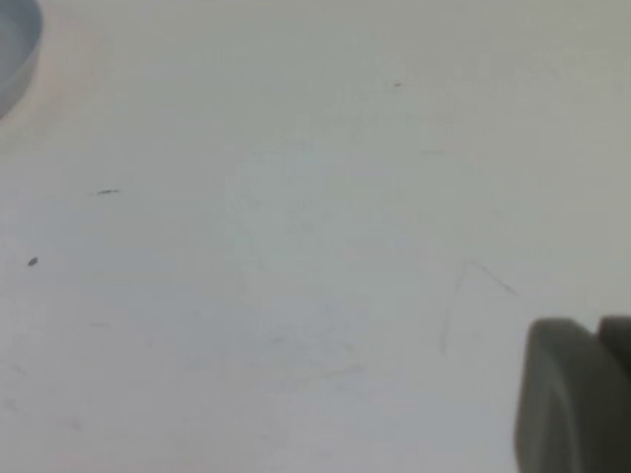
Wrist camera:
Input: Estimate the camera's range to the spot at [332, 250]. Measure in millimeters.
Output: 350 mm.
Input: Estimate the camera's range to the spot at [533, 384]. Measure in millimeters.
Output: 121 mm.
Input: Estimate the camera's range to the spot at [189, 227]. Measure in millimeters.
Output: 361 mm.
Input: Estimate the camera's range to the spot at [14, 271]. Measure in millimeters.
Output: 342 mm.
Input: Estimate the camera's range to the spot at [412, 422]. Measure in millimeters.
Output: 290 mm.
